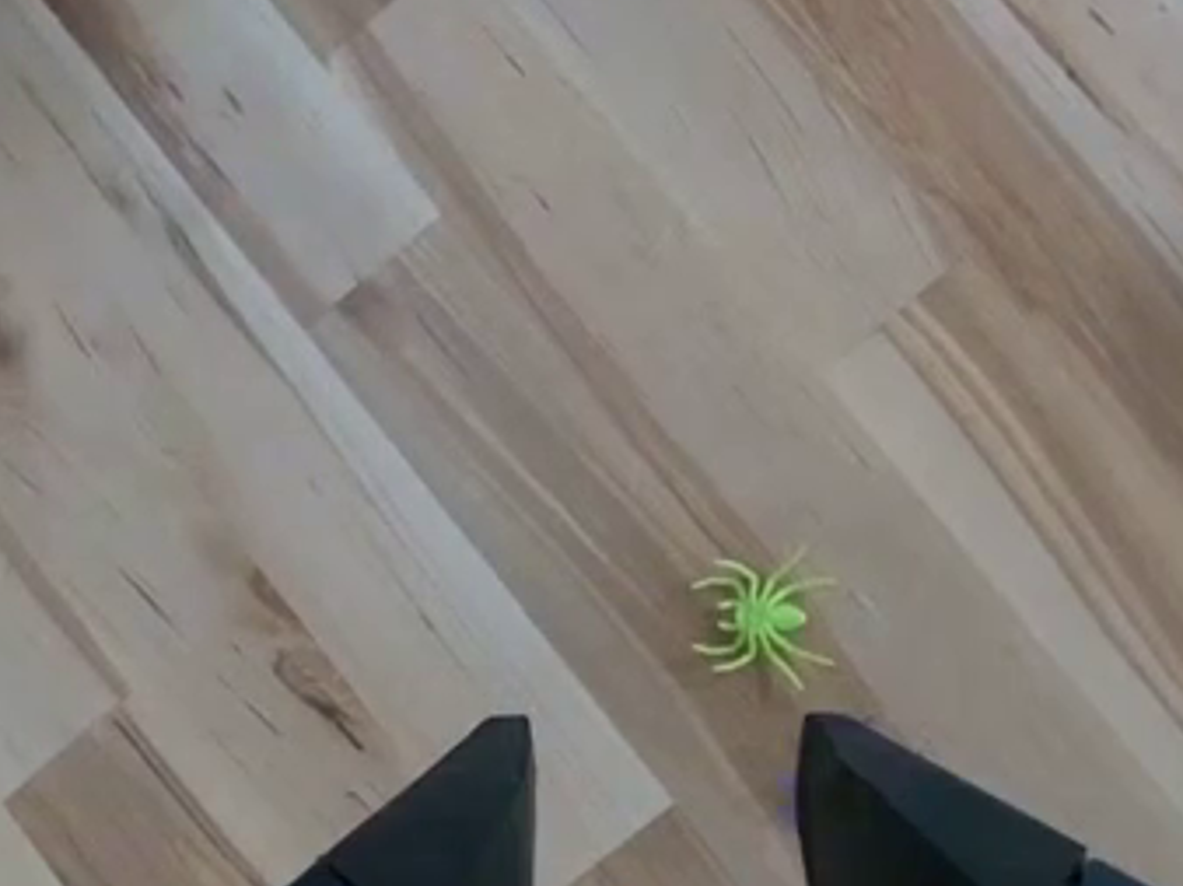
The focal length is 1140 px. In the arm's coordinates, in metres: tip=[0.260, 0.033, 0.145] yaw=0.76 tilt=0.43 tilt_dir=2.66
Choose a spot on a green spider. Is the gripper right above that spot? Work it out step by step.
Green spider: pixel (764, 614)
Going straight down, the gripper lands at: (718, 680)
Error right in the image ~ 0.011 m
Error up in the image ~ 0.016 m
Image right, in the arm's axes = (cos(yaw), sin(yaw)) = (cos(0.76), sin(0.76)) = (0.725, 0.689)
Image up, in the arm's axes = (-sin(yaw), cos(yaw)) = (-0.689, 0.725)
Move = error right * image right + error up * image up = 0.011 * (0.725, 0.689) + 0.016 * (-0.689, 0.725) = (-0.003, 0.019) m
New position = tip + move = (0.260, 0.033) + (-0.003, 0.019) = (0.257, 0.052) m
Distance to move = sqrt((-0.003)**2 + 0.019**2) = 0.019 m
Lined up (within 0.02 m)? 0.019 < 0.02, so yes
